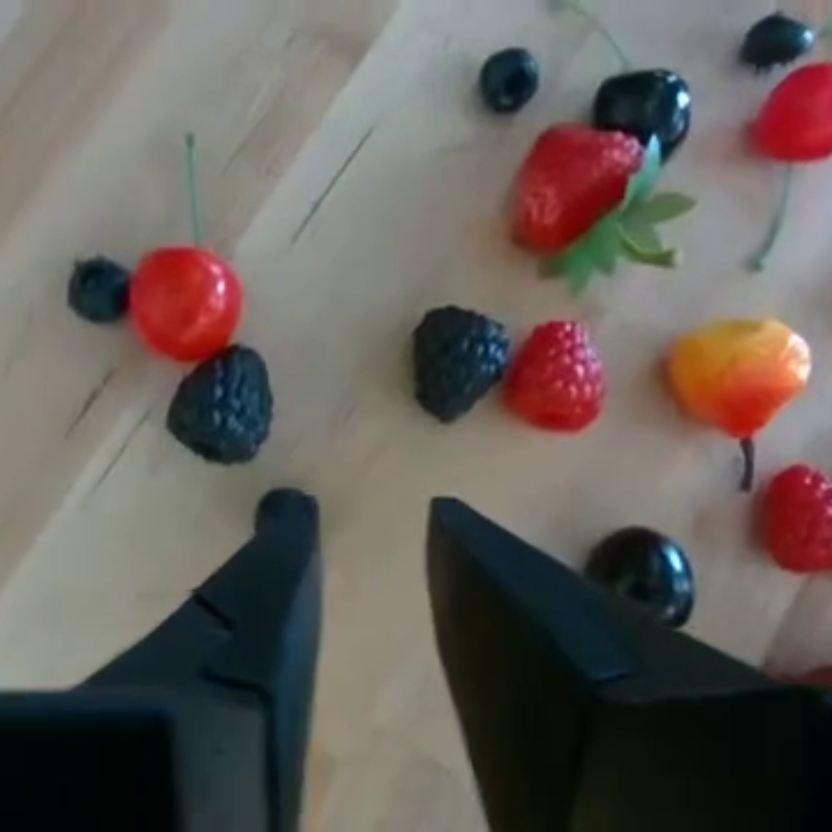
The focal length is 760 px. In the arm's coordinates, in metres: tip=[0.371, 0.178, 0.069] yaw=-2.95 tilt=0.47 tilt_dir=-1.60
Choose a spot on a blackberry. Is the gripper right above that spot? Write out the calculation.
Blackberry: at (223, 403)
Where the gripper would land: (324, 520)
Offset right in the picture ~ -0.024 m
Offset up in the picture ~ 0.026 m
Picture right, in the arm's axes = (cos(yaw), sin(yaw)) = (cos(-2.95), sin(-2.95)) = (-0.982, -0.190)
Picture up, in the arm's axes = (-sin(yaw), cos(yaw)) = (0.190, -0.982)
Move = offset right * picture right + offset up * picture up = -0.024 * (-0.982, -0.190) + 0.026 * (0.190, -0.982) = (0.029, -0.021) m
Goal = tip + move = (0.371, 0.178) + (0.029, -0.021) = (0.400, 0.157) m
Length of the move = sqrt(0.029**2 + (-0.021)**2) = 0.036 m
Lined up (within 0.02 m)? 0.036 >= 0.02, so no
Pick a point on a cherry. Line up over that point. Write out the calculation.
Cherry: at (186, 301)
Where the gripper would land: (324, 520)
Offset right in the picture ~ -0.032 m
Offset up in the picture ~ 0.048 m
Picture right, in the arm's axes = (cos(yaw), sin(yaw)) = (cos(-2.95), sin(-2.95)) = (-0.982, -0.190)
Picture up, in the arm's axes = (-sin(yaw), cos(yaw)) = (0.190, -0.982)
Move = offset right * picture right + offset up * picture up = -0.032 * (-0.982, -0.190) + 0.048 * (0.190, -0.982) = (0.041, -0.041) m
Goal = tip + move = (0.371, 0.178) + (0.041, -0.041) = (0.412, 0.137) m
Length of the move = sqrt(0.041**2 + (-0.041)**2) = 0.058 m
Lined up before moving (within 0.02 m)? 0.058 >= 0.02, so no
